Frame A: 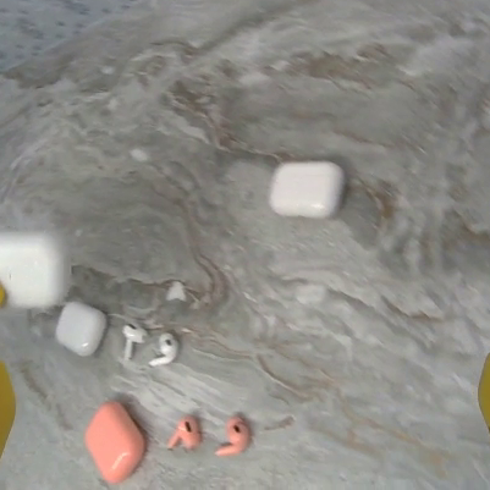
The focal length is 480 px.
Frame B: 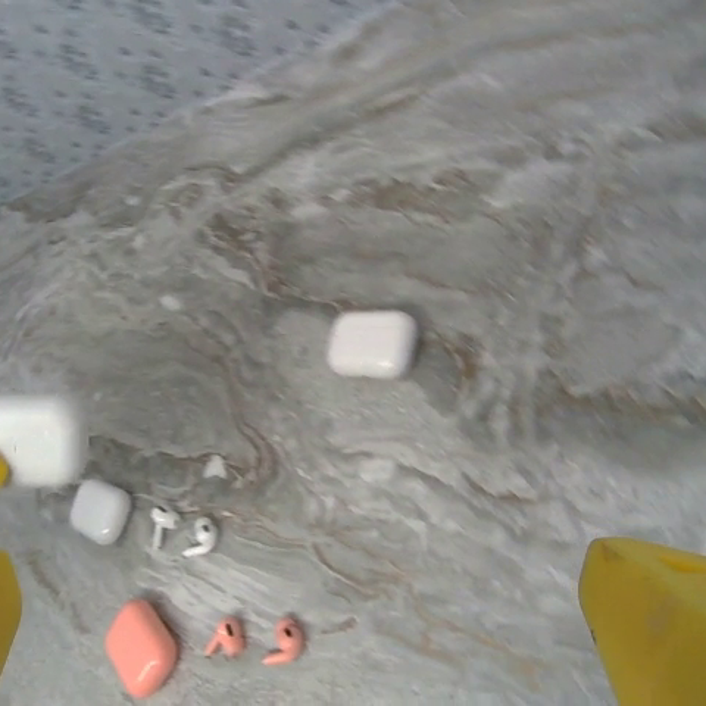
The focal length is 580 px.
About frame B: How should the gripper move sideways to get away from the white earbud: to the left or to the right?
right
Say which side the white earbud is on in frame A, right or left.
left
